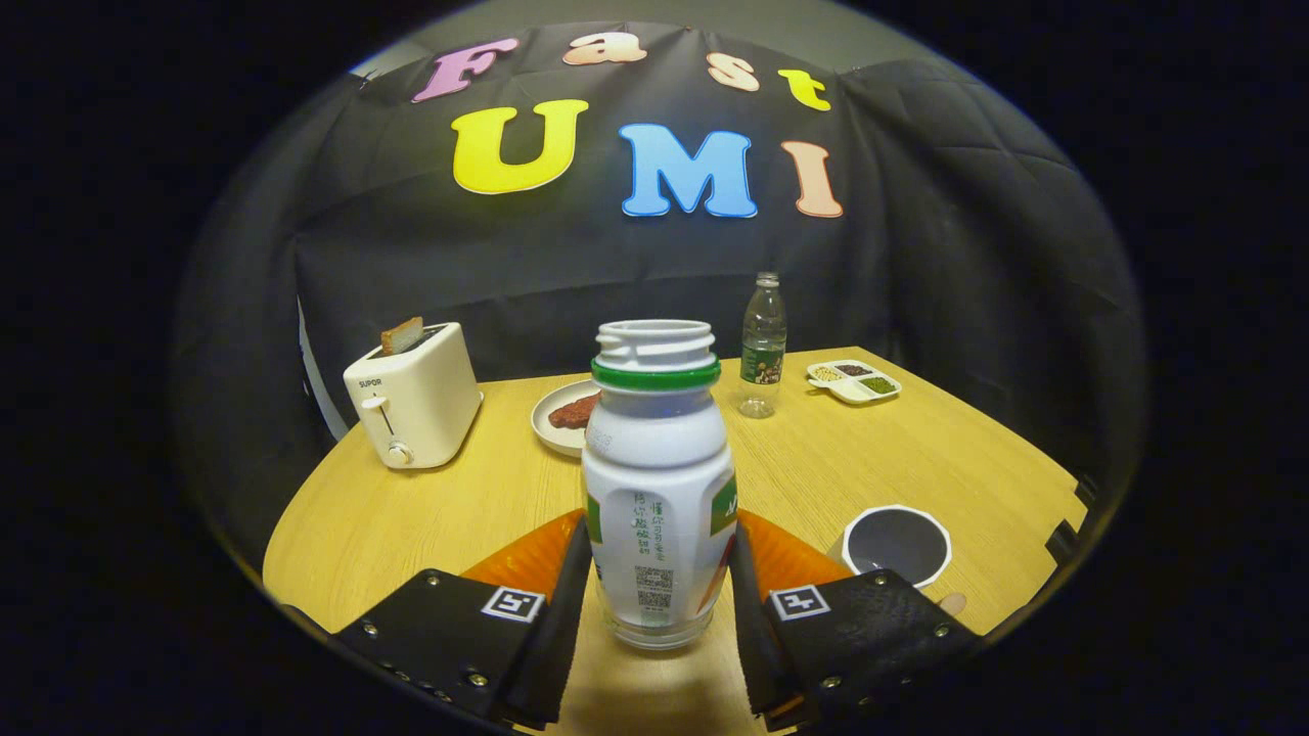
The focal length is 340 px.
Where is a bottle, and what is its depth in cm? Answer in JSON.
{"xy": [660, 481], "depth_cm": 8.9}
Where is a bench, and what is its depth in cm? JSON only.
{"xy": [408, 511], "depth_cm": 27.9}
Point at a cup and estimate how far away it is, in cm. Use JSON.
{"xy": [898, 544], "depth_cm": 15.4}
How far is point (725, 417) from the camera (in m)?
0.472
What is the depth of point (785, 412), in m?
0.477
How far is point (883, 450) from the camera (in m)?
0.363
